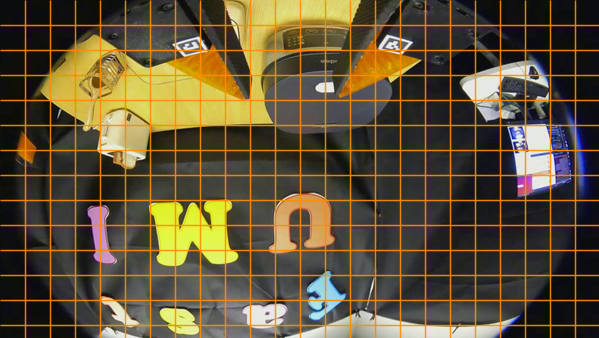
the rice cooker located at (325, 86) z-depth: 22.4 cm
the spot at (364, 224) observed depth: 86.0 cm
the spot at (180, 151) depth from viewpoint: 62.0 cm
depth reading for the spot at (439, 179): 68.9 cm
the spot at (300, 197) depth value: 76.7 cm
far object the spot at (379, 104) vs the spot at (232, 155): the spot at (232, 155)
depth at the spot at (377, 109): 30.3 cm
